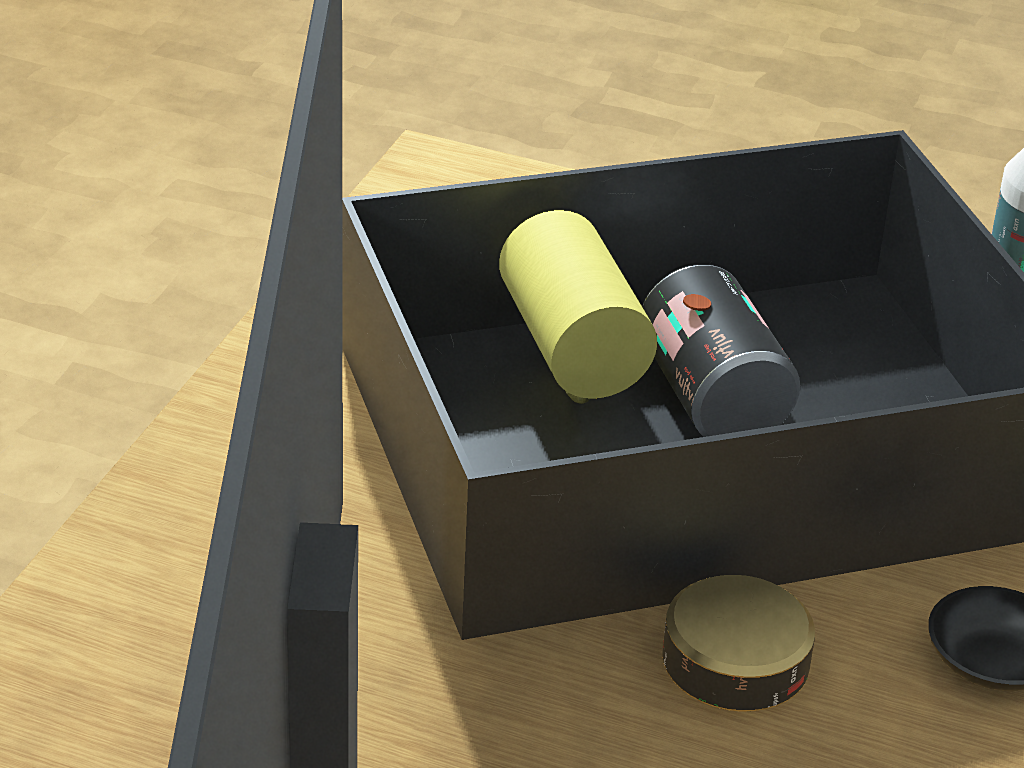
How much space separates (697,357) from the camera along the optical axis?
1463 millimetres

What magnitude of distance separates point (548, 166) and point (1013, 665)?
60.7 centimetres

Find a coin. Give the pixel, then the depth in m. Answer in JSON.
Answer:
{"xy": [697, 302], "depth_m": 1.485}

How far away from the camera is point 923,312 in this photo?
1.59m

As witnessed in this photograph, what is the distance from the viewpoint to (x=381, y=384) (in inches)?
57.23

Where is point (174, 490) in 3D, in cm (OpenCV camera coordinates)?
(-21.1, 6.7, 143.4)

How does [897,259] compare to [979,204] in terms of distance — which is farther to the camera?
[979,204]

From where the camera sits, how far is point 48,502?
251.5 centimetres

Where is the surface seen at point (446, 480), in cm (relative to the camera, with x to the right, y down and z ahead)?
(-3.8, 5.5, 131.5)

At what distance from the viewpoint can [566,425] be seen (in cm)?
150.0

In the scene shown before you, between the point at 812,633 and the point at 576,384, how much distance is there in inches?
9.53

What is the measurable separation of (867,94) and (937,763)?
217.5cm

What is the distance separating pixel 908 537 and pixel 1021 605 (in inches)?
3.17

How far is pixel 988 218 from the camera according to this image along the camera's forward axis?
307.3 centimetres

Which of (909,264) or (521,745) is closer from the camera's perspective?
(521,745)

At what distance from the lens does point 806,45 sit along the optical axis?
11.312 feet

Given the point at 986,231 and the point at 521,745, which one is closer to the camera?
the point at 521,745

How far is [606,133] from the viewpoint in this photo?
10.536 feet
